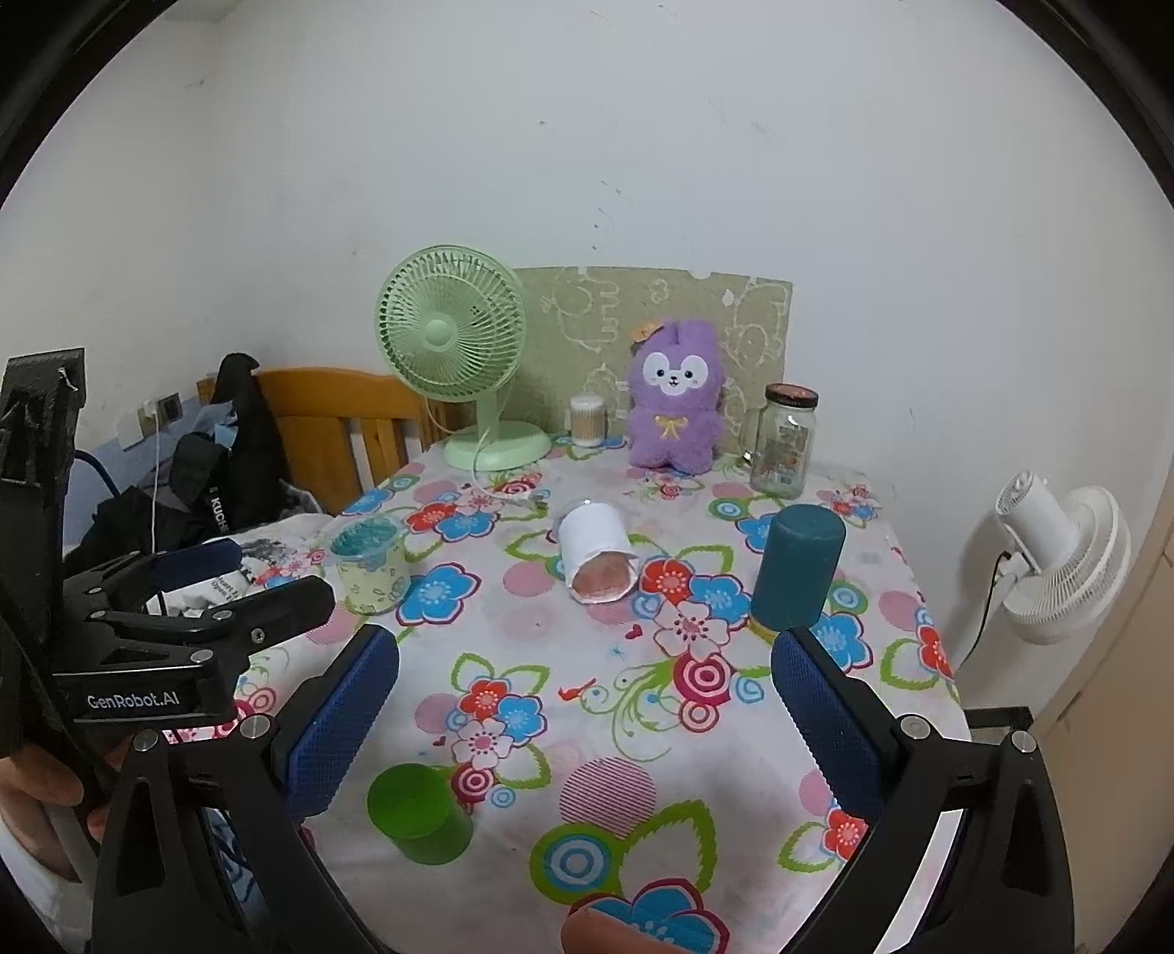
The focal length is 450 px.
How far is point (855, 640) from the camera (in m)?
0.335
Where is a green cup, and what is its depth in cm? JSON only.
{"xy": [413, 806], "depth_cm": 18.4}
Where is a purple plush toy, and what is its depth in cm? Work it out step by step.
Pixel: (674, 372)
Edge pixels: (632, 395), (717, 397)
Apparent span = sqrt((717 - 632)^2 + (397 - 395)^2) = 85 px
Physical span: about 12.2 cm
Depth = focal length * physical span / apparent span = 450 * 12.2 / 85 = 64.6 cm
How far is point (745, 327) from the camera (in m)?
0.610
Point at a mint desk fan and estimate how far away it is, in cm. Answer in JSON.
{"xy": [450, 316], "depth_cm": 50.7}
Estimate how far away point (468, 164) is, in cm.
58.9
